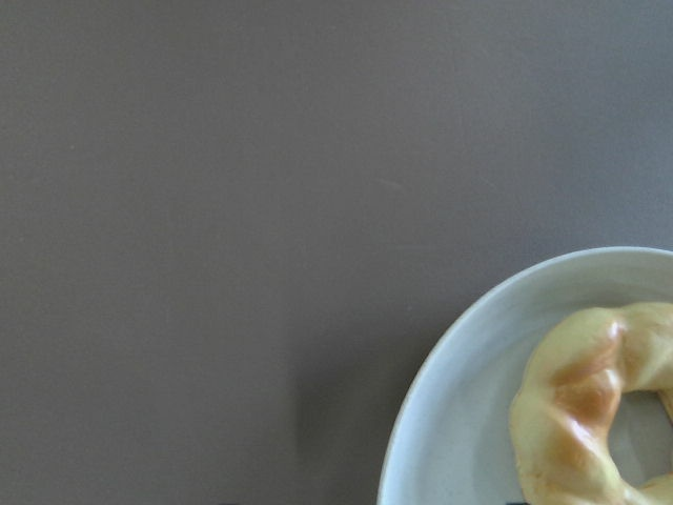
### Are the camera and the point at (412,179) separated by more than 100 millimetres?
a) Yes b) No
a) Yes

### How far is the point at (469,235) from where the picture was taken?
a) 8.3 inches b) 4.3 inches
a) 8.3 inches

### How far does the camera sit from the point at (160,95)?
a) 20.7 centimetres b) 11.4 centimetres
a) 20.7 centimetres

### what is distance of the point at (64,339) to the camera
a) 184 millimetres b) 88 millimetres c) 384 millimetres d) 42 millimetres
a) 184 millimetres

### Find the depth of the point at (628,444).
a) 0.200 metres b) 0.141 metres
a) 0.200 metres

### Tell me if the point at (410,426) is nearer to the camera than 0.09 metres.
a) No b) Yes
a) No

